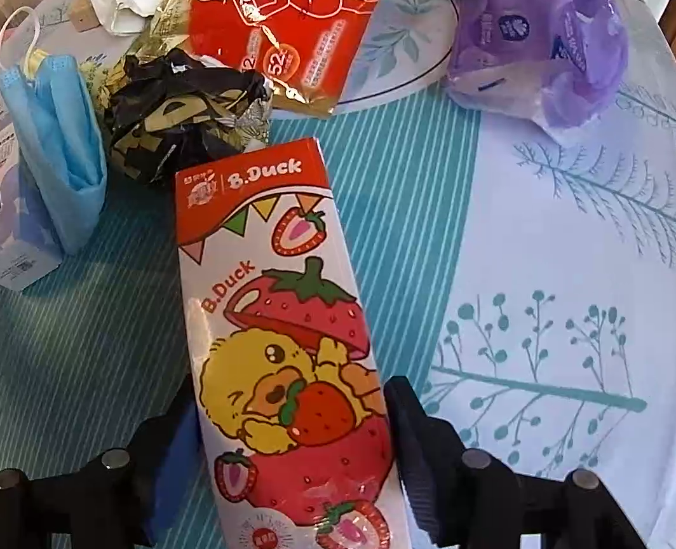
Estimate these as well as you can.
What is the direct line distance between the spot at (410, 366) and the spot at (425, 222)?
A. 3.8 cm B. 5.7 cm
B

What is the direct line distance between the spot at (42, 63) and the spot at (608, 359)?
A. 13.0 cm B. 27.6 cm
B

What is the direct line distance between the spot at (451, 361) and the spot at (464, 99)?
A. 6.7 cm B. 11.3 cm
B

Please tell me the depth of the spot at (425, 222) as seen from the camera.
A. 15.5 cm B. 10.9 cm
A

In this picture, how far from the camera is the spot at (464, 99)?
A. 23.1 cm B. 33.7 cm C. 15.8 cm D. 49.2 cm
C

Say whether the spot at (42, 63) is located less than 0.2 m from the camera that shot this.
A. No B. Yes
B

